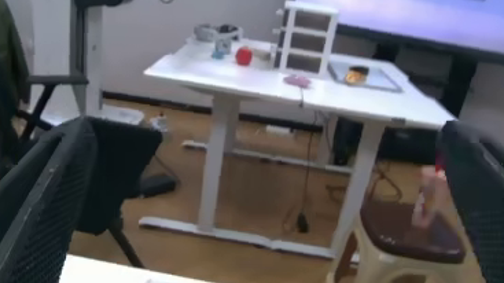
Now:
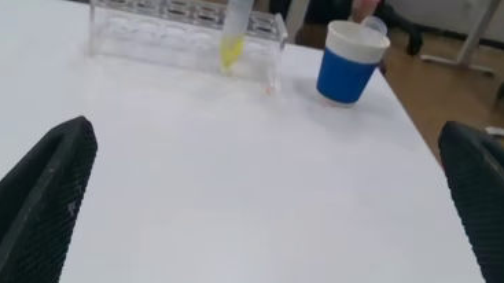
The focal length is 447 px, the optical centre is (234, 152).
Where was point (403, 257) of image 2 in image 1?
out of view
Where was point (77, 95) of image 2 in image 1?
out of view
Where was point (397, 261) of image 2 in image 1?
out of view
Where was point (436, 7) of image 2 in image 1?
out of view
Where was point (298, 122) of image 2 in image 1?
out of view
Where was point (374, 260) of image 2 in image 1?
out of view
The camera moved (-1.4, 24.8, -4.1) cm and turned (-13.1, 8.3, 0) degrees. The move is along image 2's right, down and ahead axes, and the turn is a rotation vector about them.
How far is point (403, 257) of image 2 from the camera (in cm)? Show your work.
In image 1: out of view, so can't triangulate
Depth: about 38.6 cm
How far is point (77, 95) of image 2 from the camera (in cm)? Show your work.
In image 1: out of view, so can't triangulate
Depth: about 47.8 cm
